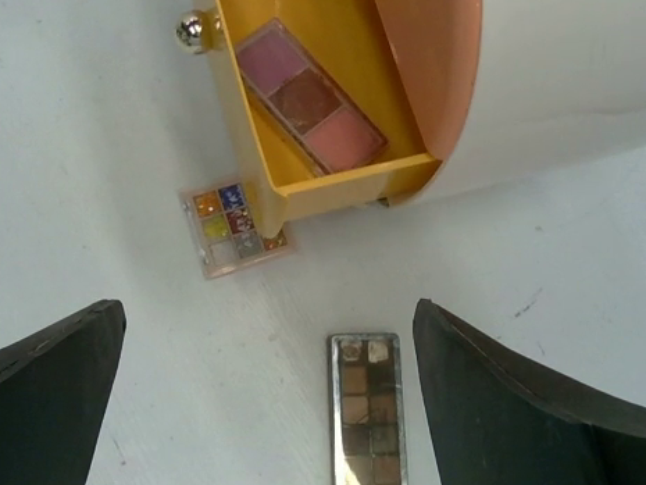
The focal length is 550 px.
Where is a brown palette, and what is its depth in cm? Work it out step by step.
Pixel: (370, 425)
Endpoints: (332, 429), (403, 425)
Span in the image = sqrt((403 - 332)**2 + (429 - 425)**2) = 71 px
Actual span ~ 5.1 cm
Depth = focal length * actual span / span in the image = 550 * 5.1 / 71 = 39.5 cm
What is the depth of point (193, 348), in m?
0.389
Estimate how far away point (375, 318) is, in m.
0.409
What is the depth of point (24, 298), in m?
0.381
